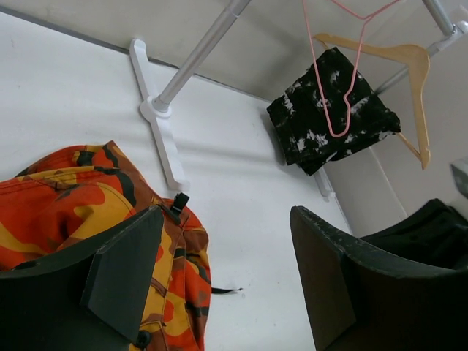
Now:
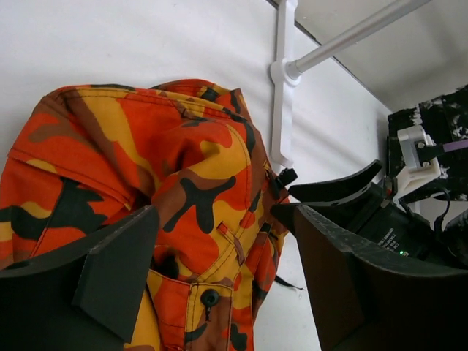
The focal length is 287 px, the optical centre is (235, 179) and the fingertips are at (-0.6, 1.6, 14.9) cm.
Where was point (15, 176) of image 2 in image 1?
out of view
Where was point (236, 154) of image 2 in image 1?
[113, 206]
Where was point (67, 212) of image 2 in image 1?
out of view
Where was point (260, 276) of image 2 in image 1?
[192, 296]
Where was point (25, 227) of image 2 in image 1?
out of view
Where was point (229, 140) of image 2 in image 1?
[102, 196]
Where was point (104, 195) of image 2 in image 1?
out of view
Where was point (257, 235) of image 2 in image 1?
[173, 262]
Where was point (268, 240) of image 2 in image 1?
[187, 261]
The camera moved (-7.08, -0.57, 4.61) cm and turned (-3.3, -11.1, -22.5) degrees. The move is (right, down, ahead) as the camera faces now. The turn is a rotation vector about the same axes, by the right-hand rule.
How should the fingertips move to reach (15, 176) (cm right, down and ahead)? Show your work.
In image 1: out of view, so can't triangulate
Depth ~ 23.0 cm
Right of the camera ~ -17.9 cm
Down from the camera ~ -0.3 cm
Offset = (right, down, depth) - fingertips = (-17.9, -0.3, 23.0) - (-0.6, 1.6, 14.9) = (-17.3, -1.9, 8.1) cm
Is that point where the fingertips would close? no
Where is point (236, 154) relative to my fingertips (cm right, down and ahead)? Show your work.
In image 1: (113, 206)
Lens distortion: small
Without the rotation = (113, 206) rotated by (3.3, 11.1, 22.5) degrees = (175, 153)
Disparity in x = 175 - 236 = -61 px
Pixels from centre = 175 - 235 = -60 px
Depth = (focal length * move right - pixels from centre * move ahead) / disparity = (287 * (-7.08) - (-60) * 4.61) / (-61) = (-2031.96 - (-276.6)) / (-61) = -1755.36 / (-61) = 28.8 cm
Right of the camera = (x - centre x) * depth / focal length = (236 - 235) * 28.8 / 287 = 0.1 cm
Down from the camera = (y - centre y) * depth / focal length = (154 - 179) * 28.8 / 287 = -2.5 cm
Offset = (right, down, depth) - fingertips = (0.1, -2.5, 28.8) - (-0.6, 1.6, 14.9) = (0.7, -4.1, 13.9) cm
Is that point where the fingertips would close? no
